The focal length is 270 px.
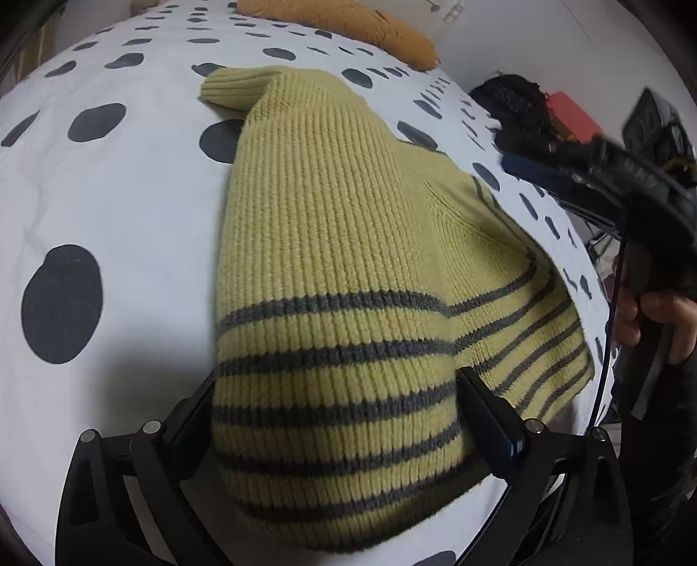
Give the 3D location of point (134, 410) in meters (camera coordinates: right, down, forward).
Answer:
(-0.080, 0.045, 0.071)

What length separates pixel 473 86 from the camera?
1.320 metres

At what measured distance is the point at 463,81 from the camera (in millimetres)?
1328

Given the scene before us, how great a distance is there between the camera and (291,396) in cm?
7.2

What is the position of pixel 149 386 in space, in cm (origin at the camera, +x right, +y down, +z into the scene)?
(-7.5, 3.7, 7.9)

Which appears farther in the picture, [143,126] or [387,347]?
[143,126]

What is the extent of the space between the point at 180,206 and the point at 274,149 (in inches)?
2.24

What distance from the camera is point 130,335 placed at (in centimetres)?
8.1

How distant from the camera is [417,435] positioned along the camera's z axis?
0.235 ft

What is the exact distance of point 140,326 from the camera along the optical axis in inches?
3.34

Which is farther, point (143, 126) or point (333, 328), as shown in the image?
point (143, 126)

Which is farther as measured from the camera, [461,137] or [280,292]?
[461,137]

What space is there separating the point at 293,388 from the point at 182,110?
0.217 m

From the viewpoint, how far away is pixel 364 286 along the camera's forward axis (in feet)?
0.276

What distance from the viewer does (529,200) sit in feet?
1.416

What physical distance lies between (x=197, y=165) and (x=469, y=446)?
0.646 feet

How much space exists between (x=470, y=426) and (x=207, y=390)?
99 mm

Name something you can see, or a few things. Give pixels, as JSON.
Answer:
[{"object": "dotted bed", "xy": [109, 209]}]
